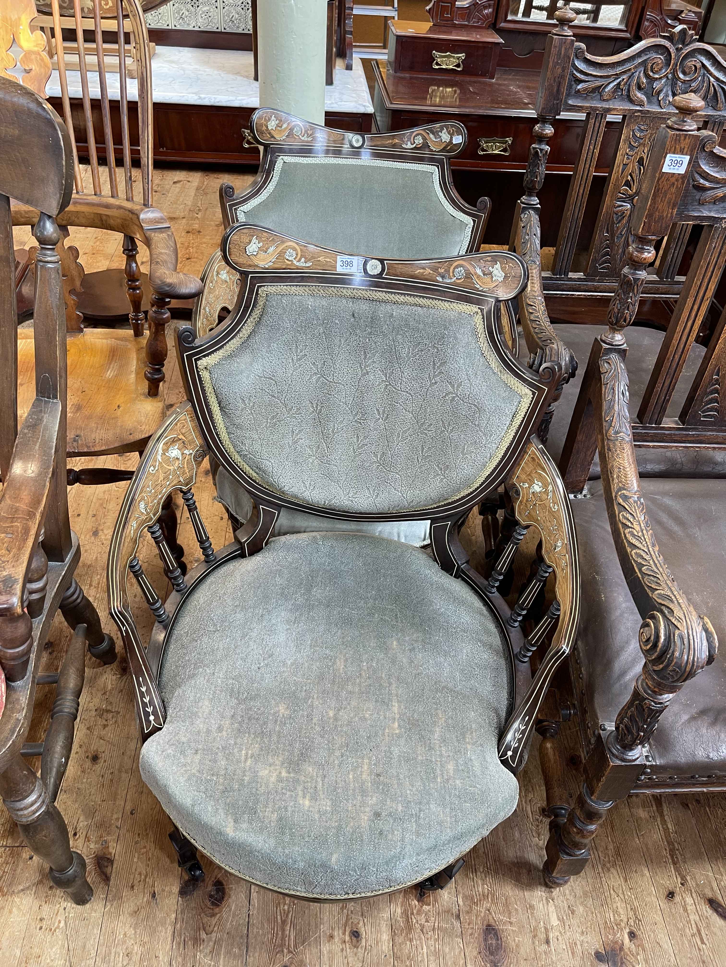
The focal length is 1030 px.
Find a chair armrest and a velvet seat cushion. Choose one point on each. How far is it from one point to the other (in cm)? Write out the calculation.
Chair armrest: at (642, 564), depth ≈ 138.1 cm
Velvet seat cushion: at (332, 716), depth ≈ 138.1 cm
Offset across the image ≈ 46.2 cm
Depth offset = 138.1 - 138.1 = 0.0 cm
Straight-line distance = sqrt(offset across the image^2 + depth offset^2) = sqrt(46.2^2 + 0.0^2) = 46.2 cm
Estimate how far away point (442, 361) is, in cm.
148.8
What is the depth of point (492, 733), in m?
1.399
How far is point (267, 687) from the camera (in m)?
1.409
